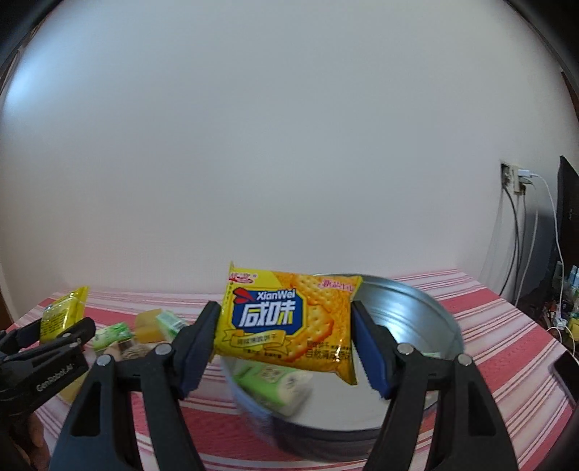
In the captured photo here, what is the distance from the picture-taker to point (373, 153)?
0.38 m

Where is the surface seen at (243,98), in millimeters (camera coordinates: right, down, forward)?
(-74, -263, 333)

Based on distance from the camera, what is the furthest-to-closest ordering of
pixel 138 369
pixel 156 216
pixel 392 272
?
1. pixel 392 272
2. pixel 156 216
3. pixel 138 369

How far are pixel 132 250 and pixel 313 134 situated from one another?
1.448ft

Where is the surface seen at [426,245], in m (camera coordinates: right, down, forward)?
(0.319, 0.001, 0.436)

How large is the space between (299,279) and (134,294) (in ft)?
1.50

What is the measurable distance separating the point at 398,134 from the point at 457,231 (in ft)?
0.91

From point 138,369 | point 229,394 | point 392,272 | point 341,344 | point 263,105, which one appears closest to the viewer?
point 138,369

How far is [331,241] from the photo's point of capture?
421mm

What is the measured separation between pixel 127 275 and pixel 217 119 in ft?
1.31

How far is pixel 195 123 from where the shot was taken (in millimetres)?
343

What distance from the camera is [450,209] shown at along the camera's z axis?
16.31 inches

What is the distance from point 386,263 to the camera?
0.44 m

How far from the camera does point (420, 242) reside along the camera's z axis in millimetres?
433

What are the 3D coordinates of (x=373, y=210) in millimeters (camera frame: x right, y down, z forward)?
(171, -67, 408)

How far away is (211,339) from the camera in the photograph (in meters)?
0.10

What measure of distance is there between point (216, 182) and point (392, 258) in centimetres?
38.3

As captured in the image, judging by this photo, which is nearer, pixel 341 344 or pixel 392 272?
pixel 341 344

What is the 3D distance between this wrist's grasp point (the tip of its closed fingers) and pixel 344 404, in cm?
14.1

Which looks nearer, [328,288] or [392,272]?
[328,288]

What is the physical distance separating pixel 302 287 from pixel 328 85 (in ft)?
1.28

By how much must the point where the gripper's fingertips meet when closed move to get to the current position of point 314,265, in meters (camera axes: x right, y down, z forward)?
(0.056, 0.003, 0.304)

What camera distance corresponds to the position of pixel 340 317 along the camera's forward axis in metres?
0.10

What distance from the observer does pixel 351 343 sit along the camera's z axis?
0.10 m

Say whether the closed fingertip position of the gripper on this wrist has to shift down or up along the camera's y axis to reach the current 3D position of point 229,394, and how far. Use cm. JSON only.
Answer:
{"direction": "down", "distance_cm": 12.0}

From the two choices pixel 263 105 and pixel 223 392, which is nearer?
pixel 223 392

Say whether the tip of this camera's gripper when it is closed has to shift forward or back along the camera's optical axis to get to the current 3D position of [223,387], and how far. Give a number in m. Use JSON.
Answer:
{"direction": "forward", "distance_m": 0.072}
